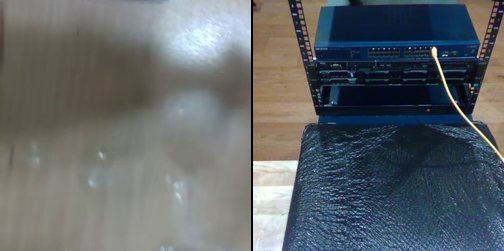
the spot at column 155, row 132 depth (from camera): 20.3 cm.
straight-line distance the spot at column 155, row 132 to the spot at column 20, row 203: 4.5 cm.
the spot at column 20, row 203 depth estimate: 20.0 cm.
spatial distance the spot at column 215, row 179 to the spot at column 212, row 122: 1.7 cm.
the spot at column 196, row 220 camera range: 20.6 cm.
3D distance between the spot at column 75, row 120 and the spot at column 53, row 75: 1.5 cm.
